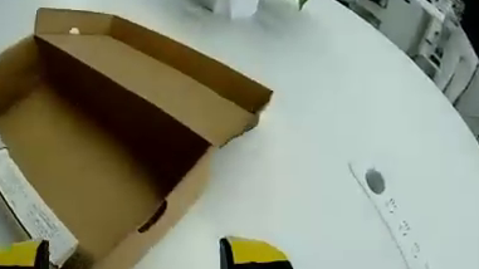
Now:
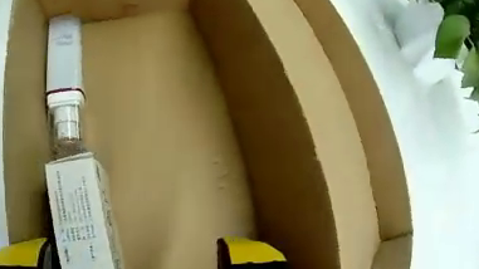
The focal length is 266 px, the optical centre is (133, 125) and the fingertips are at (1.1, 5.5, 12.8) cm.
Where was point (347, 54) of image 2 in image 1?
[162, 45]
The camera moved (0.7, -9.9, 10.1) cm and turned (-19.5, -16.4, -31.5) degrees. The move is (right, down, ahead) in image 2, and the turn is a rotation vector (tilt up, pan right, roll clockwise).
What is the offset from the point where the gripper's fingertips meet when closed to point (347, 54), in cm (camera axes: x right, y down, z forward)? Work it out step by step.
Match in image 1: (162, 45)
Lens distortion: too large to triangulate
Estimated depth ≈ 19.5 cm
Right of the camera ≈ 21.5 cm
Down from the camera ≈ -7.1 cm
Offset = (right, down, depth) - fingertips = (21.5, -7.1, 19.5) - (1.1, 5.5, 12.8) = (20.4, -12.6, 6.7) cm
Between the fingers? no
